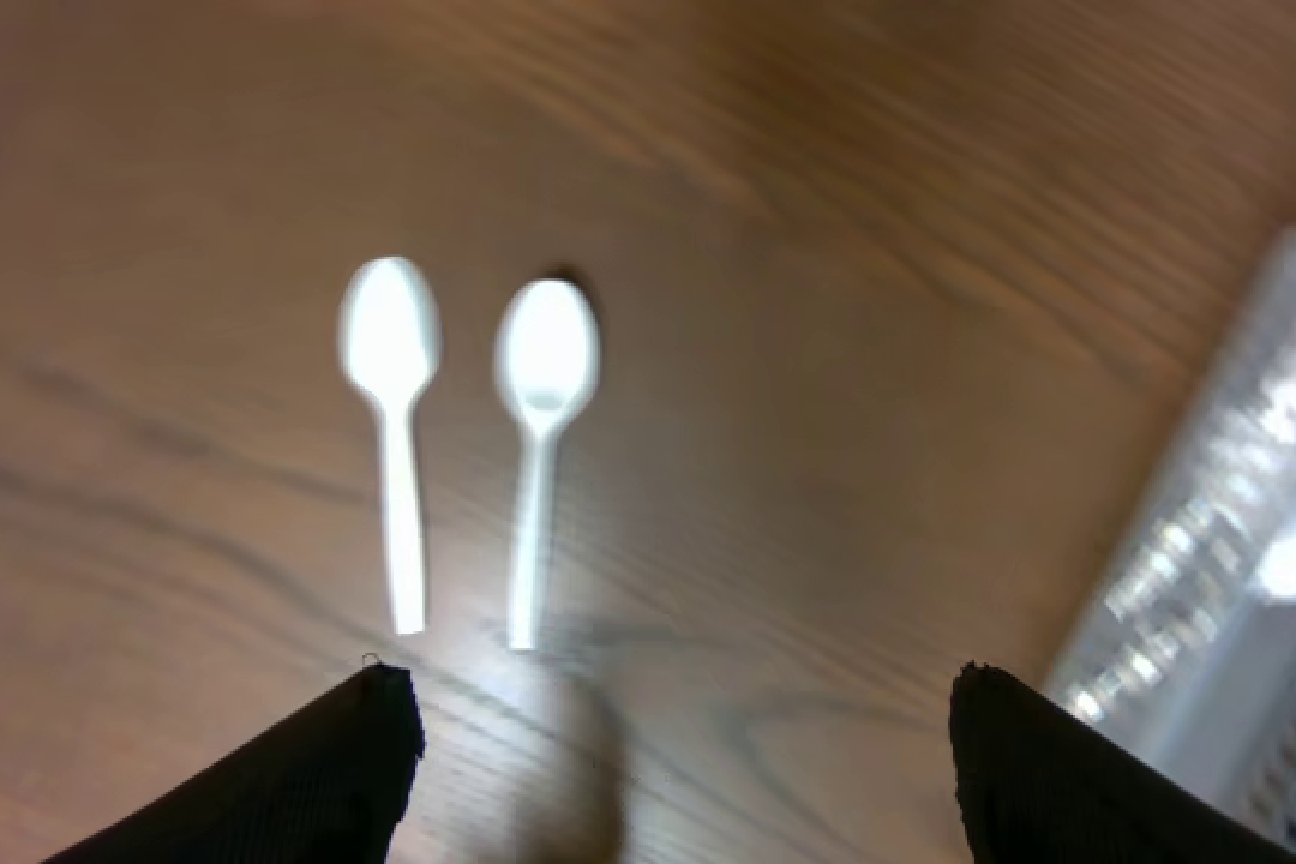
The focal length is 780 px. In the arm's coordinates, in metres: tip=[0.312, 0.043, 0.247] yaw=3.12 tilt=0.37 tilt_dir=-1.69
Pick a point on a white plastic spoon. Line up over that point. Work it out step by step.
White plastic spoon: pixel (390, 320)
Going straight down, the gripper lands at: (652, 456)
Gap right in the image ~ -0.116 m
Gap up in the image ~ 0.060 m
Image right, in the arm's axes = (cos(yaw), sin(yaw)) = (cos(3.12), sin(3.12)) = (-1.000, 0.022)
Image up, in the arm's axes = (-sin(yaw), cos(yaw)) = (-0.022, -1.000)
Move = gap right * image right + gap up * image up = -0.116 * (-1.000, 0.022) + 0.060 * (-0.022, -1.000) = (0.115, -0.063) m
New position = tip + move = (0.312, 0.043) + (0.115, -0.063) = (0.427, -0.020) m
Distance to move = sqrt(0.115**2 + (-0.063)**2) = 0.131 m
Already lined up (within 0.02 m)? 0.131 >= 0.02, so no
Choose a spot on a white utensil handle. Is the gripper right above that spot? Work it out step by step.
White utensil handle: pixel (538, 454)
Going straight down, the gripper lands at: (652, 456)
Gap right in the image ~ -0.051 m
Gap up in the image ~ 0.000 m
Image right, in the arm's axes = (cos(yaw), sin(yaw)) = (cos(3.12), sin(3.12)) = (-1.000, 0.022)
Image up, in the arm's axes = (-sin(yaw), cos(yaw)) = (-0.022, -1.000)
Move = gap right * image right + gap up * image up = -0.051 * (-1.000, 0.022) + 0.000 * (-0.022, -1.000) = (0.051, -0.001) m
New position = tip + move = (0.312, 0.043) + (0.051, -0.001) = (0.363, 0.042) m
Distance to move = sqrt(0.051**2 + (-0.001)**2) = 0.051 m
Lined up (within 0.02 m)? 0.051 >= 0.02, so no
